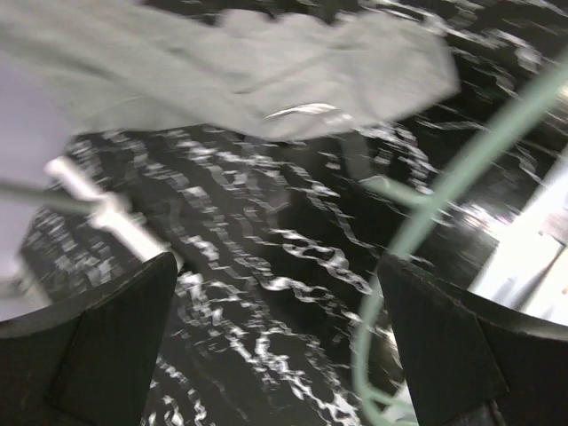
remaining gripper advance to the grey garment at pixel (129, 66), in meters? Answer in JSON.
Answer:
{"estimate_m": 0.266}
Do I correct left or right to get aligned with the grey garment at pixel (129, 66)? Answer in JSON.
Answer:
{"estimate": "left"}
